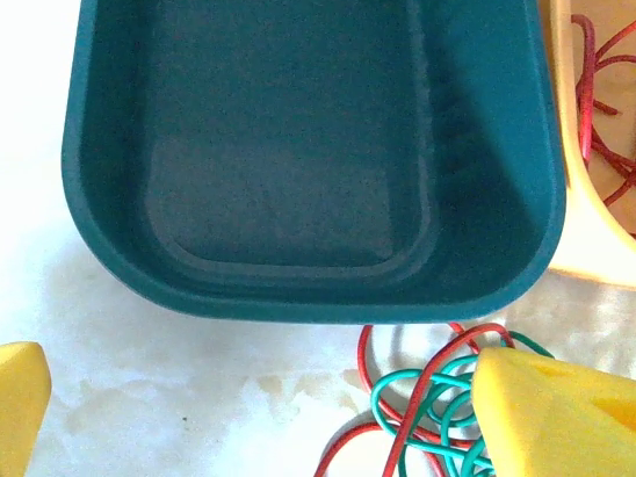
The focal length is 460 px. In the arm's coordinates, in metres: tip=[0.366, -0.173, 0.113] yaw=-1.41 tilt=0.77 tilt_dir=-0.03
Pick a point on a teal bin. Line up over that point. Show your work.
Teal bin: at (312, 137)
Spot straight below the gripper: (218, 355)
Offset right in the image ≈ 0.041 m
Offset up in the image ≈ 0.097 m
Image right, in the arm's axes = (cos(yaw), sin(yaw)) = (cos(-1.41), sin(-1.41)) = (0.160, -0.987)
Image up, in the arm's axes = (-sin(yaw), cos(yaw)) = (0.987, 0.160)
Move = offset right × image right + offset up × image up = 0.041 × (0.160, -0.987) + 0.097 × (0.987, 0.160) = (0.102, -0.025) m
Target = tip + move = (0.366, -0.173) + (0.102, -0.025) = (0.468, -0.198) m
Length of the move = √(0.102² + (-0.025)²) = 0.105 m
Lined up before moving (within 0.02 m)? 0.105 ≥ 0.02, so no
